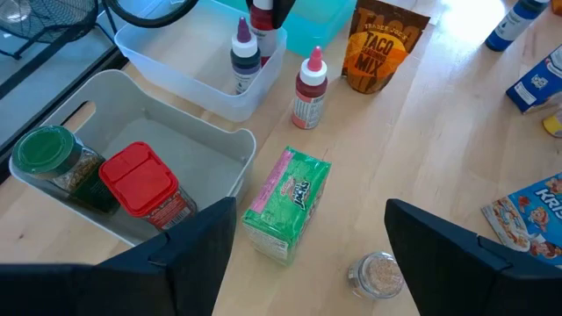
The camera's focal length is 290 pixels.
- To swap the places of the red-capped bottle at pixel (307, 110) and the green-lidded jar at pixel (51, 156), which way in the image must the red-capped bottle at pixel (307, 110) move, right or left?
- left
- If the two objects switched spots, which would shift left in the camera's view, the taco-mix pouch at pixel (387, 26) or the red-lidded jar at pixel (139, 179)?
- the taco-mix pouch
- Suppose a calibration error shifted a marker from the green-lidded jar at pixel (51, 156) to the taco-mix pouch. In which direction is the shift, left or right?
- right
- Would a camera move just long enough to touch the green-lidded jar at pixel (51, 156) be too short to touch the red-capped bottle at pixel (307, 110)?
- yes
